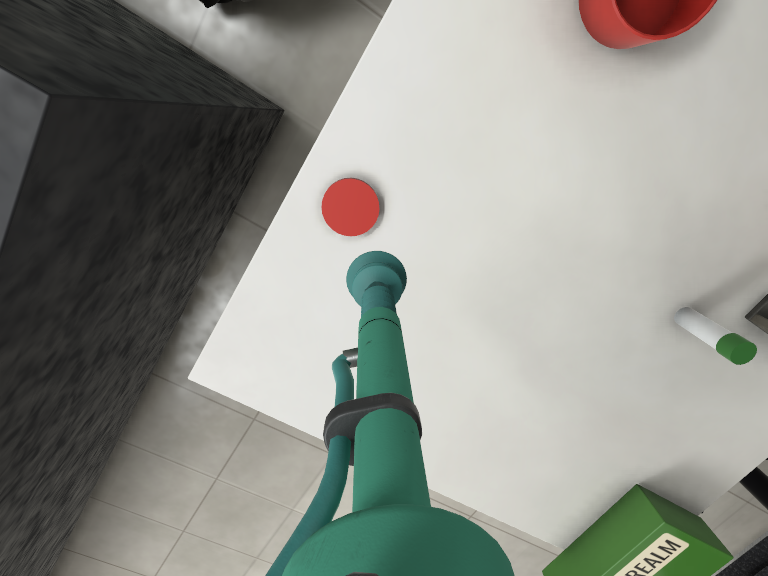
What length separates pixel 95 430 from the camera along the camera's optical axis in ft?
3.224

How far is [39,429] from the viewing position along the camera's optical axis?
23.89 inches

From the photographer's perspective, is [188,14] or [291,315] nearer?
[291,315]

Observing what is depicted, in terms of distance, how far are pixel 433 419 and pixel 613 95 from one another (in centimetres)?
39.2

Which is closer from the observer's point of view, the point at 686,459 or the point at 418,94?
the point at 418,94

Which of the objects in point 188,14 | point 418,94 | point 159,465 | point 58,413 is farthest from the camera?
point 159,465

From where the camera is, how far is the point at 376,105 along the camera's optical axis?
15.17 inches

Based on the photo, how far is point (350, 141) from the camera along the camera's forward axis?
0.396 m

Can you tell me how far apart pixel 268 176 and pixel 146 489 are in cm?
120.7

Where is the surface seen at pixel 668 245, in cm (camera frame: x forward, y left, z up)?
(44.7, -29.9, 4.5)

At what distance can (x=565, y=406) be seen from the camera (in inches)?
20.51

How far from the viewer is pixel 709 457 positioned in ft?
1.841

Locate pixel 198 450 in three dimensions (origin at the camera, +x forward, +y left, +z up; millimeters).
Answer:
(1451, 633, -555)

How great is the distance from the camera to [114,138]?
376 mm

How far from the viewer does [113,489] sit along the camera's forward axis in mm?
1502

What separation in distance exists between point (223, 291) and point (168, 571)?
1.244 metres

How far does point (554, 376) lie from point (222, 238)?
3.173 feet

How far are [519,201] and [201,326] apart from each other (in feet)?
3.646

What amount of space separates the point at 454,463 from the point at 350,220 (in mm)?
344

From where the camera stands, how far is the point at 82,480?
3.884 ft

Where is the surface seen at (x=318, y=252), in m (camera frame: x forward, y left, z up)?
(0.435, 0.067, 0.036)

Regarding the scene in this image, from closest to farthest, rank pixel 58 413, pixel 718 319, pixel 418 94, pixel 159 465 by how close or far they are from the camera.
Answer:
pixel 418 94, pixel 718 319, pixel 58 413, pixel 159 465

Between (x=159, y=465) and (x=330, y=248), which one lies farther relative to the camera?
(x=159, y=465)
